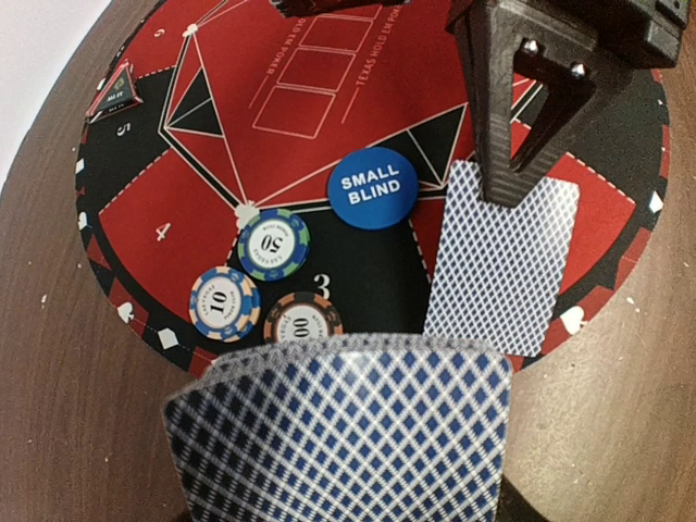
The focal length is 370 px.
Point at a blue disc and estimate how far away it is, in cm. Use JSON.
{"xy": [373, 185], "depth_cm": 19.1}
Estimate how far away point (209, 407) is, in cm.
5.5
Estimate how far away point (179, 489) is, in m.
0.18
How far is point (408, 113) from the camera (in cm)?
20.1
